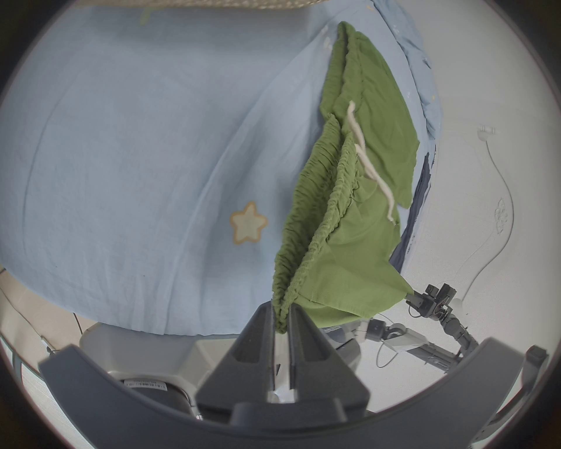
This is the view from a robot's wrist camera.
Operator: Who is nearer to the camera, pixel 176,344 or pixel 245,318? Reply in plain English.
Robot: It's pixel 176,344.
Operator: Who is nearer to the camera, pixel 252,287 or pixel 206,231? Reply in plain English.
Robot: It's pixel 206,231.
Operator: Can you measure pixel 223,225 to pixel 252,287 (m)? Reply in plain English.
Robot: Straight line: 0.077 m.
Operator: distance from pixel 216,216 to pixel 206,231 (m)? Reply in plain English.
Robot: It comes to 0.014 m.
